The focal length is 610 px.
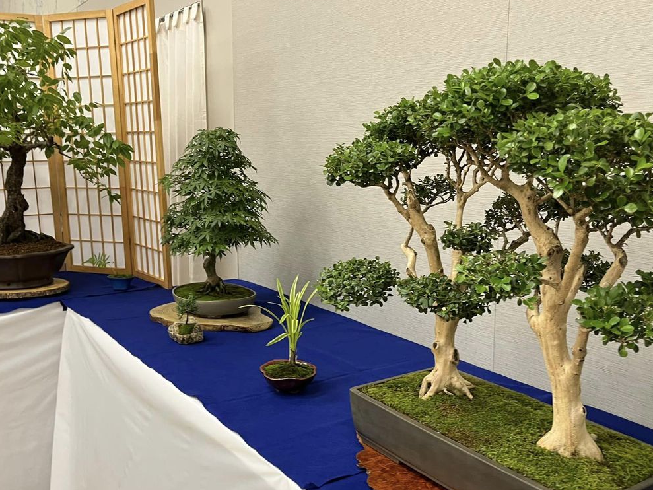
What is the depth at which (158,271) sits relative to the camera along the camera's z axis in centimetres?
263

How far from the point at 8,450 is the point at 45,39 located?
1.56 meters

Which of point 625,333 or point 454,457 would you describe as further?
point 454,457

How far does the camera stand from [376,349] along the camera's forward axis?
1.74 meters

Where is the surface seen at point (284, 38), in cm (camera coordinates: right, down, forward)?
(-15, -76, 227)

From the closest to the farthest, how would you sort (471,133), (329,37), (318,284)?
(471,133), (318,284), (329,37)

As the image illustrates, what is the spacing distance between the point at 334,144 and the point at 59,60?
1.41 metres

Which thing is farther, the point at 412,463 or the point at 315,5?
the point at 315,5

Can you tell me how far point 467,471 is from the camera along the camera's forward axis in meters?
0.90

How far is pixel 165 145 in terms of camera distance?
3119mm

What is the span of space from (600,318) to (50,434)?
2253 millimetres

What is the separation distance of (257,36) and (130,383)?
145 cm

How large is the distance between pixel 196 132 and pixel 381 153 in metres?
2.03

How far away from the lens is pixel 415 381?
3.84ft

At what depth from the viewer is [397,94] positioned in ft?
5.85

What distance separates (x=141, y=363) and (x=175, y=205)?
70 centimetres

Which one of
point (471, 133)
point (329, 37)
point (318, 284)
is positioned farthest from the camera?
point (329, 37)

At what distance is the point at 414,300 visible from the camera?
3.22 ft

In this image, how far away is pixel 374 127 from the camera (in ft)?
3.61

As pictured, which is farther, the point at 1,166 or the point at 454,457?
the point at 1,166

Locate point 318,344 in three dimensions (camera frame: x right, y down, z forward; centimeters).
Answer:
(-2, 30, 179)

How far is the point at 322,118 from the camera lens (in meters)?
2.10

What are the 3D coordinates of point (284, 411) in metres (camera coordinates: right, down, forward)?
(-0.09, 0.37, 1.34)
